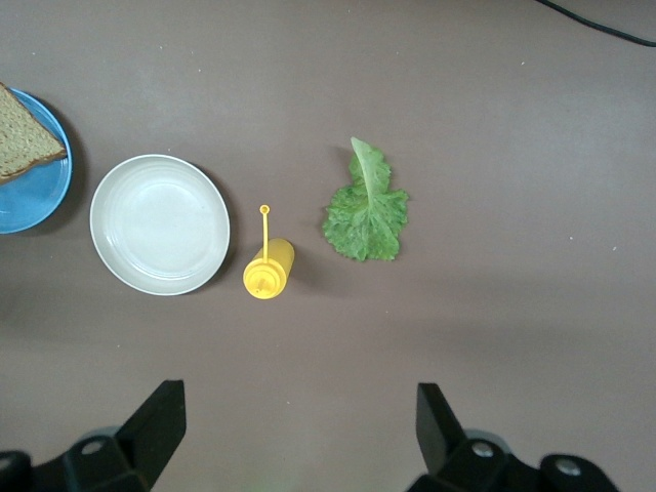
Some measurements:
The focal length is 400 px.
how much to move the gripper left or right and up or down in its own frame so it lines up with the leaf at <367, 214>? 6.5 centimetres right and 6.0 centimetres up
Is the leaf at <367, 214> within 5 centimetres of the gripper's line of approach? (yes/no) no
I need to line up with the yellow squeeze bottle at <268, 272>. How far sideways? 5.4 centimetres left
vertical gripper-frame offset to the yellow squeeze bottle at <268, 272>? 0.2 centimetres up
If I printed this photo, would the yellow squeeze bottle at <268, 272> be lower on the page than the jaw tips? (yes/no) no
